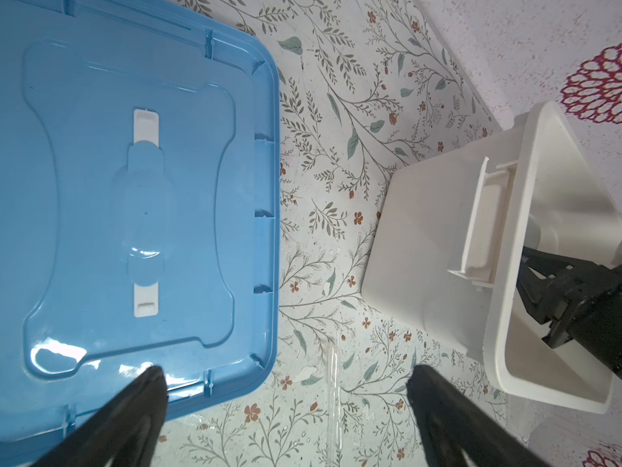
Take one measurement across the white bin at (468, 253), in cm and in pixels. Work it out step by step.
Physical size ≈ 20.3 cm
Edge pixels: (482, 361), (536, 105)
Apparent size = √((536 − 482)² + (361 − 105)²) = 262 px
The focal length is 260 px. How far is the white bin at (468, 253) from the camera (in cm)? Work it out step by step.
Distance from the camera = focal length × physical size ÷ apparent size = 260 × 20.3 ÷ 262 = 20.1 cm
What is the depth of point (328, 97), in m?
0.323
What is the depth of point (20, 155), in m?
0.187
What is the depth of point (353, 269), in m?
0.348
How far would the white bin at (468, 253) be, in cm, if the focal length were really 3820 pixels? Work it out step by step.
Distance from the camera = focal length × physical size ÷ apparent size = 3820 × 20.3 ÷ 262 = 296.0 cm
